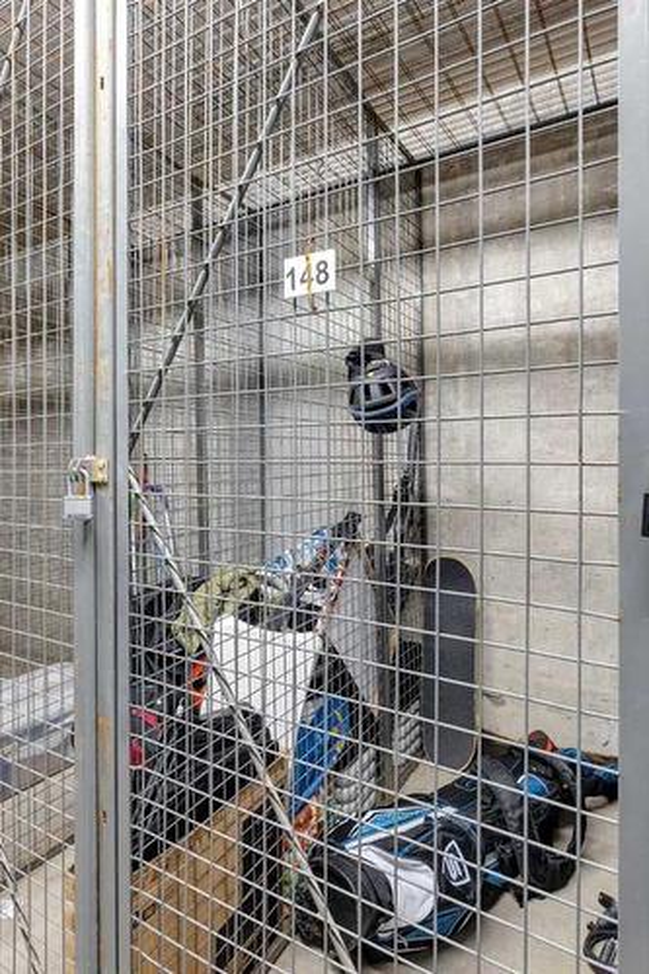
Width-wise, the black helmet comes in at 20 cm.
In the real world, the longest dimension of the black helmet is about 29 cm.
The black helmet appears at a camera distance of 220 cm.
